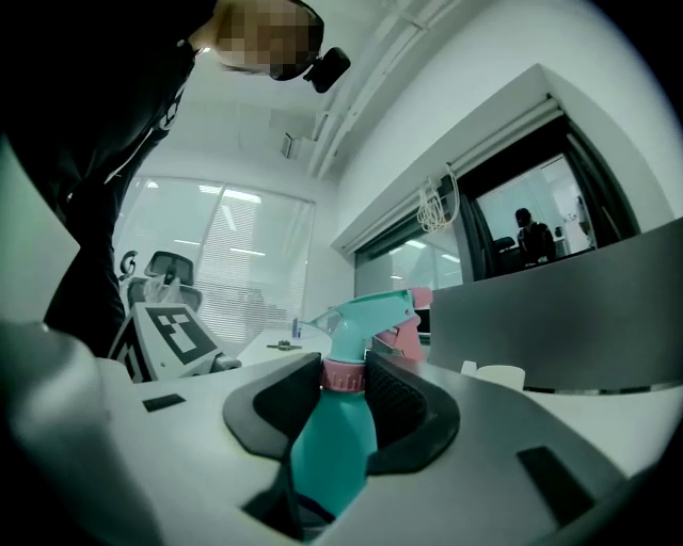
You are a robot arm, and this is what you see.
Question: which one closer to camera, the pink collar at (343, 374) or the blinds at (252, 283)?
Answer: pink collar

Question: Quick one: depth of point (308, 271), in m?
Answer: 1.7

Question: the depth at point (257, 202), in m?
Answer: 1.6

Question: Find the distance between point (470, 359) and the camera. Answer in m.
Answer: 0.3

Question: is point (274, 176) more distant from the lens than point (346, 406)
(yes/no)
Answer: Yes.

Question: Less than 1 m between the lens and point (303, 215)? (yes/no)
Answer: No.

Question: Distance of point (317, 366) from the lens, in m?
Answer: 0.1

Question: How far is point (274, 176) located from the blinds at (252, 283), in m?
Answer: 1.4

